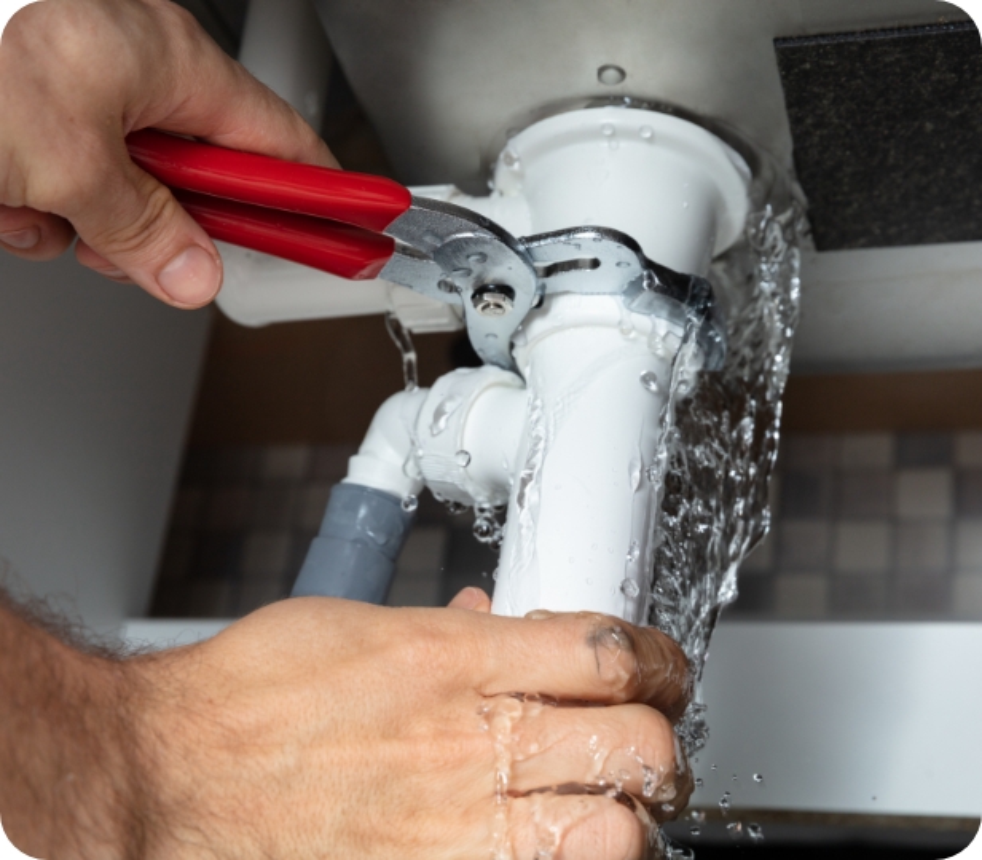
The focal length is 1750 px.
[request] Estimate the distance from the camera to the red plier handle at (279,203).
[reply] 45.5 centimeters
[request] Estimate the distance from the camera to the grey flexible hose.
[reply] 52.0 centimeters
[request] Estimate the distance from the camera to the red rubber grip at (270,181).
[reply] 45.1 centimeters
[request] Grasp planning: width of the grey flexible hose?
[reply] 2.5 centimeters
